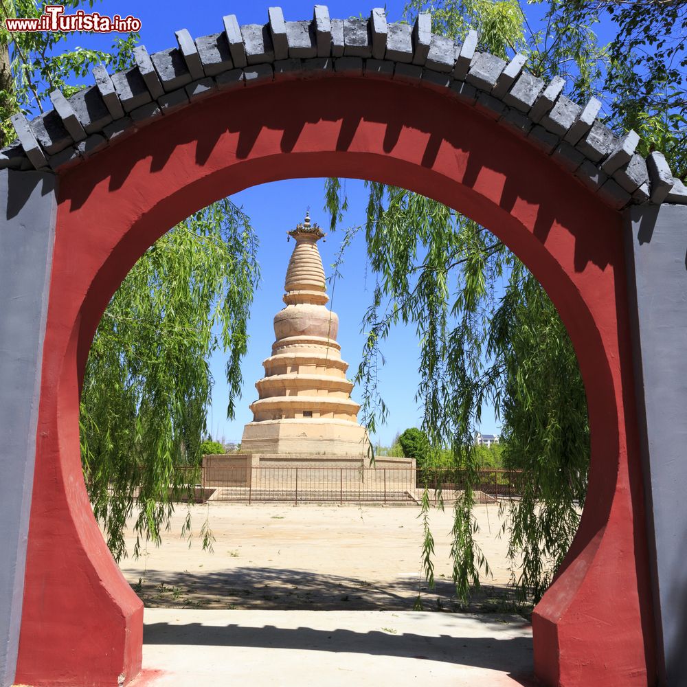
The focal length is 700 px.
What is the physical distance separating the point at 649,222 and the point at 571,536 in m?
3.89

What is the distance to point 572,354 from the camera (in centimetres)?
660

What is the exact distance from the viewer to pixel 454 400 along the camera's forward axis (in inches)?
279

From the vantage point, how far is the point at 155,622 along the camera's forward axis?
5613 millimetres

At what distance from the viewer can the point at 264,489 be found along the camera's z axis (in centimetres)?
2536

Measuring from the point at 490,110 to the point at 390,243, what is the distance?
2965 mm

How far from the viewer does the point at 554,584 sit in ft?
14.8

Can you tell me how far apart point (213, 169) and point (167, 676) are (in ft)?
10.5

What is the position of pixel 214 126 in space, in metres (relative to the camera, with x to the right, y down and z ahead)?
(-0.85, -1.43, 4.58)

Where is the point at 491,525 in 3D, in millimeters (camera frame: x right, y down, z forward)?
(4137, 5077, 19484)

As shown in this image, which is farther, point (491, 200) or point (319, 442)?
point (319, 442)

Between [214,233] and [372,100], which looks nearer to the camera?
[372,100]

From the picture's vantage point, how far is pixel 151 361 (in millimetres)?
7414

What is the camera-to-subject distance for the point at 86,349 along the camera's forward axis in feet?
15.5

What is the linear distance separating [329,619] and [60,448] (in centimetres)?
285

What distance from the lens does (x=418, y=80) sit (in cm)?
456

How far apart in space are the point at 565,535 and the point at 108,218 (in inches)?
209

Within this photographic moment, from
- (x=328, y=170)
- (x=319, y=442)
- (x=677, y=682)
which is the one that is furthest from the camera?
(x=319, y=442)

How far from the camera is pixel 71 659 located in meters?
4.06

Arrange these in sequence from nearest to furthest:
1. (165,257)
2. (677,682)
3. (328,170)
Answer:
(677,682)
(328,170)
(165,257)

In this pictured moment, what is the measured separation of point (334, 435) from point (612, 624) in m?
23.4

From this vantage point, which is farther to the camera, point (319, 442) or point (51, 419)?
point (319, 442)

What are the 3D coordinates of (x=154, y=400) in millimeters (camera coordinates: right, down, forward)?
(-2037, 620, 7531)
